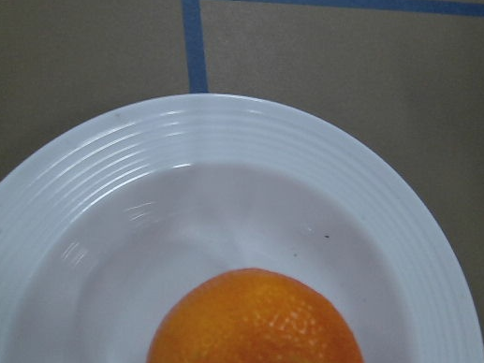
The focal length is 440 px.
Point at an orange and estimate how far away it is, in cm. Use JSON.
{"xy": [255, 351], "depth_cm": 13.4}
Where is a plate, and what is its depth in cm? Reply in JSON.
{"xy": [59, 210], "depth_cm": 16.4}
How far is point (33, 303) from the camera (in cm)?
15.9
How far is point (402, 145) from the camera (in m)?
0.248
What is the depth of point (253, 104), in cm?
19.2
